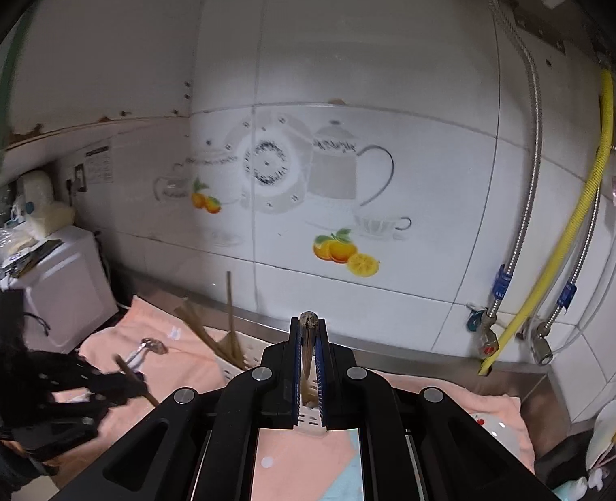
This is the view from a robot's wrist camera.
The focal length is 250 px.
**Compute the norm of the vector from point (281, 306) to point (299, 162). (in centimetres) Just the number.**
24.8

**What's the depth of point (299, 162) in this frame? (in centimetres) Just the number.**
32.3

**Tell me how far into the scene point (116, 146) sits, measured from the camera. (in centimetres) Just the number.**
40.7

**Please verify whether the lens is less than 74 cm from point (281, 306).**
yep

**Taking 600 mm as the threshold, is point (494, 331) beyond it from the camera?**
nope

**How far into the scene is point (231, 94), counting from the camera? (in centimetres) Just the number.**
30.5

